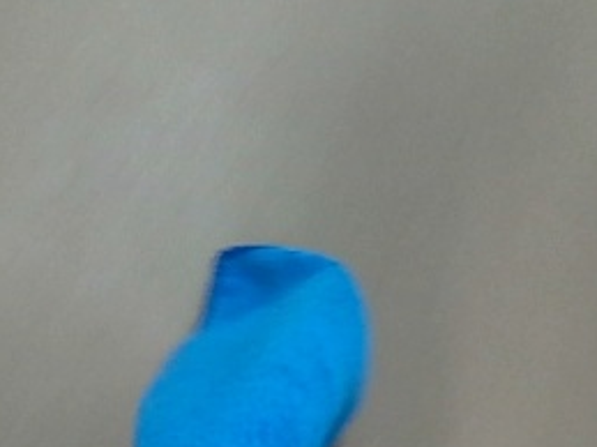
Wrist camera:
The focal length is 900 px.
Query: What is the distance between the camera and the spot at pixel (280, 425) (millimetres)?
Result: 170mm
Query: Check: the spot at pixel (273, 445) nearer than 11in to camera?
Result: Yes
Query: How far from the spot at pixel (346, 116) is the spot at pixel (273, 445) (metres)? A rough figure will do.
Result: 0.29m
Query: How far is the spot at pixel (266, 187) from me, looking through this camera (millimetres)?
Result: 416mm
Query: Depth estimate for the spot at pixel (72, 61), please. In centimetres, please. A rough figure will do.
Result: 42cm
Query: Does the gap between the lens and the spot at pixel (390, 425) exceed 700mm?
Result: No
